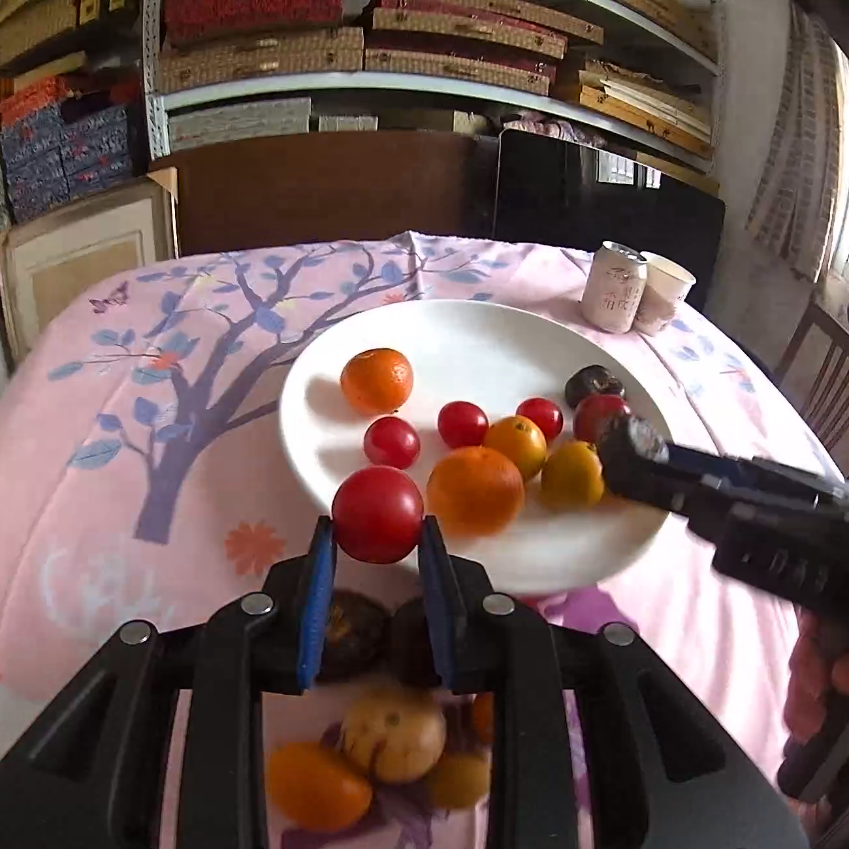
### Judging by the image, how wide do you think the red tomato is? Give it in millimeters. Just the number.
26

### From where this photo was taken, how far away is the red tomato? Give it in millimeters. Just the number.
112

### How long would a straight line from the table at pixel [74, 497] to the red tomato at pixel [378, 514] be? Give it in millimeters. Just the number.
216

